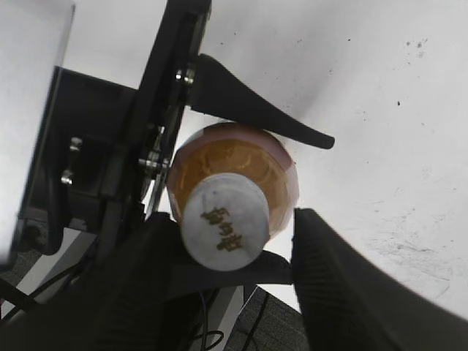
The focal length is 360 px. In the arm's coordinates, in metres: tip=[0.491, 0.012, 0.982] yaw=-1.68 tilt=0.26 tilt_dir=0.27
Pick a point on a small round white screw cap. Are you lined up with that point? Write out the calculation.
Small round white screw cap: pixel (224, 221)
Where the gripper would land: (232, 237)
Gap right in the image ≈ -0.002 m
Gap up in the image ≈ 0.008 m
Image right, in the arm's axes = (cos(yaw), sin(yaw)) = (cos(-1.68), sin(-1.68)) = (-0.109, -0.994)
Image up, in the arm's axes = (-sin(yaw), cos(yaw)) = (0.994, -0.109)
Move = gap right · image right + gap up · image up = -0.002 · (-0.109, -0.994) + 0.008 · (0.994, -0.109) = (0.008, 0.001) m
New position = tip + move = (0.491, 0.012) + (0.008, 0.001) = (0.499, 0.013) m
Distance to move = √(0.008² + 0.001²) = 0.008 m
Lined up (within 0.02 m)? 0.008 < 0.02, so yes
